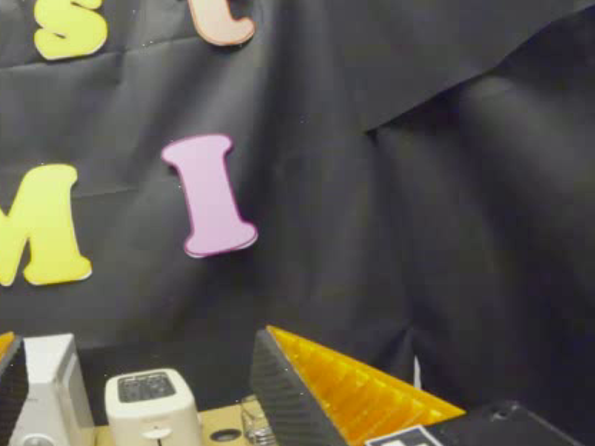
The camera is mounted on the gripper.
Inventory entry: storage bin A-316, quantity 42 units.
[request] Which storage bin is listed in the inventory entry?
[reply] The entry lists storage bin A-316.
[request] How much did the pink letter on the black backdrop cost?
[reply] Can't tell from the photo.
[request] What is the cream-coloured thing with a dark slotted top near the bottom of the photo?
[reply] A toaster.
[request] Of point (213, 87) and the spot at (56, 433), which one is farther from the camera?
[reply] It would be point (213, 87).
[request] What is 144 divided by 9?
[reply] 144 divided by 9 is 16.
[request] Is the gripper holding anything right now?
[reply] No, its fingers are apart with nothing visible between them that it is holding.
